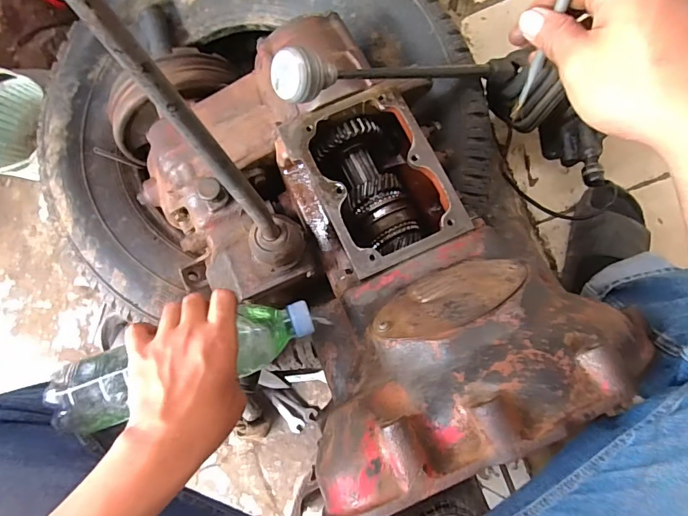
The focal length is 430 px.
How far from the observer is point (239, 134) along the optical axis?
21.41 inches

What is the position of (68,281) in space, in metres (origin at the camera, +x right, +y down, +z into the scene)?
(-0.559, 0.048, 0.858)

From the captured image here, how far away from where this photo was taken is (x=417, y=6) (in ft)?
1.886

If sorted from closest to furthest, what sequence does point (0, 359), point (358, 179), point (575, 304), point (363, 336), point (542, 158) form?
1. point (575, 304)
2. point (363, 336)
3. point (358, 179)
4. point (542, 158)
5. point (0, 359)

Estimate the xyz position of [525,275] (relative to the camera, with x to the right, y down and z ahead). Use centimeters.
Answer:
(17.3, 1.6, 40.8)

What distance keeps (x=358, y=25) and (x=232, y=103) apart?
217 mm

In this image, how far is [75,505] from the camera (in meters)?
0.277

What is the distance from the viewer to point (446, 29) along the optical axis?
58.0 cm

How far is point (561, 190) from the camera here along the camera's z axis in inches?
29.92

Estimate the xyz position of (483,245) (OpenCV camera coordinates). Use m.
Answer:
(0.155, -0.014, 0.473)

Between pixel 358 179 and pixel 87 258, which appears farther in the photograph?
pixel 87 258

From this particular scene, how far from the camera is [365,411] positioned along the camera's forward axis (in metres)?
0.355

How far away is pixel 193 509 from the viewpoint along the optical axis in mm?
399

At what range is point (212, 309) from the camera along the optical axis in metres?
0.370

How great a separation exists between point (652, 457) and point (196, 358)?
0.338 meters

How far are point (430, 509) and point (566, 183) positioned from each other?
1.889ft

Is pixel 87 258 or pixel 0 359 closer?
pixel 87 258

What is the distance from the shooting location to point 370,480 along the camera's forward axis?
1.058 ft

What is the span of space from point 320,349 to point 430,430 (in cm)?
17.5

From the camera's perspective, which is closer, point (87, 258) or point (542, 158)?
point (87, 258)

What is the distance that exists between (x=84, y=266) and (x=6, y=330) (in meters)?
0.384

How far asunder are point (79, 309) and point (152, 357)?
638 mm

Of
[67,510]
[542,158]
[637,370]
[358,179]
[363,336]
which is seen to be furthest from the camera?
[542,158]
